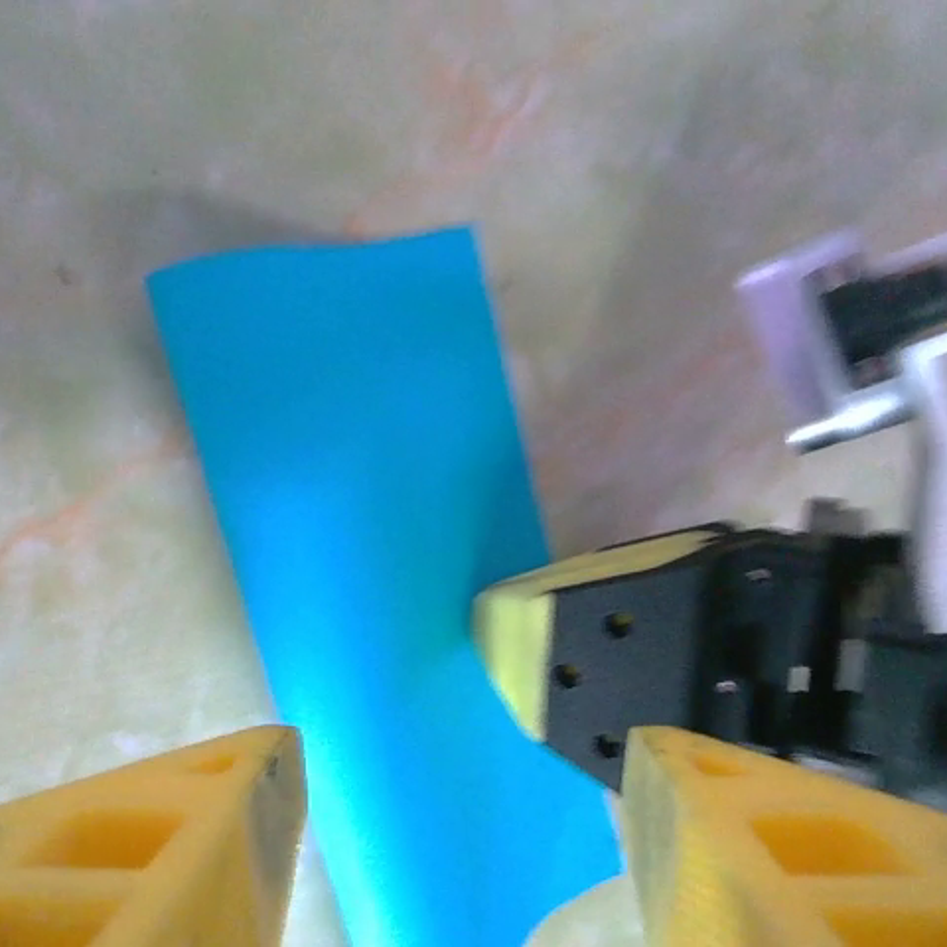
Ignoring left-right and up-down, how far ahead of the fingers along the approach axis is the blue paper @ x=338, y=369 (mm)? approx. 106 millimetres
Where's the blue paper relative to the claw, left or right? left
